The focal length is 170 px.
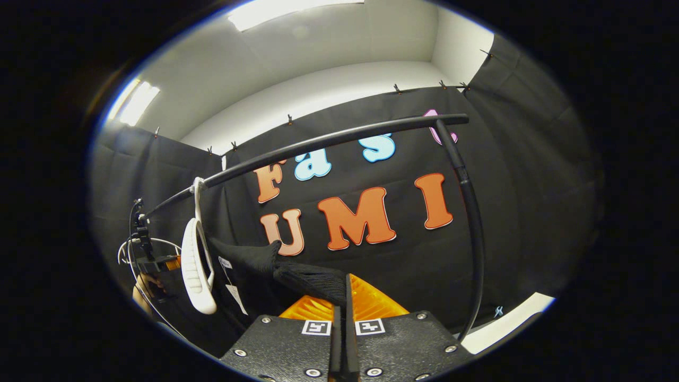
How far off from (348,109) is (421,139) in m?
0.59

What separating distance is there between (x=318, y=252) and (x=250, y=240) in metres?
0.56

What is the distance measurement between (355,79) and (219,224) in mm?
2437

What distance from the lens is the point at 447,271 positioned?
0.72 m

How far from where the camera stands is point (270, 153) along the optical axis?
22.3 cm

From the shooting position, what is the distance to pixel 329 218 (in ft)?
3.01

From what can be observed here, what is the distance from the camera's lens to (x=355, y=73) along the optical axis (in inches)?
72.20

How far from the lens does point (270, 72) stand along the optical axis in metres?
1.71

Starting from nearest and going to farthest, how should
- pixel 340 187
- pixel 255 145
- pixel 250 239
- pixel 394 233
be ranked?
pixel 394 233
pixel 340 187
pixel 250 239
pixel 255 145

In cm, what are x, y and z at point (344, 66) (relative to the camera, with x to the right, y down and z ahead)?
(6.0, -227.1, 192.1)

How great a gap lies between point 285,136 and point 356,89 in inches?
50.15

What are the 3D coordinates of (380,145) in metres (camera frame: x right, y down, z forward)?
(0.236, -0.330, 0.951)

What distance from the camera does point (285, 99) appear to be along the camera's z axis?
6.196 ft

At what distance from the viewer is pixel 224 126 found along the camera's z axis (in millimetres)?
1847

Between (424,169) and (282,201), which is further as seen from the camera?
(282,201)

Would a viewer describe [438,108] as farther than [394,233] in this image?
Yes

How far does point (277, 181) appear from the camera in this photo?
1100 millimetres

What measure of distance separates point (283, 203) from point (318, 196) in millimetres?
254

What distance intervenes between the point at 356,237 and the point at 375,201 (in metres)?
0.23

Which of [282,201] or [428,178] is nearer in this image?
[428,178]

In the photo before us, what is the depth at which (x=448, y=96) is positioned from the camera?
96.7 centimetres

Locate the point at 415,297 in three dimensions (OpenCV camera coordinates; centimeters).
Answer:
(43.4, 67.7, 74.6)

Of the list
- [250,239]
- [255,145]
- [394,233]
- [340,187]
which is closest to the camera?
[394,233]
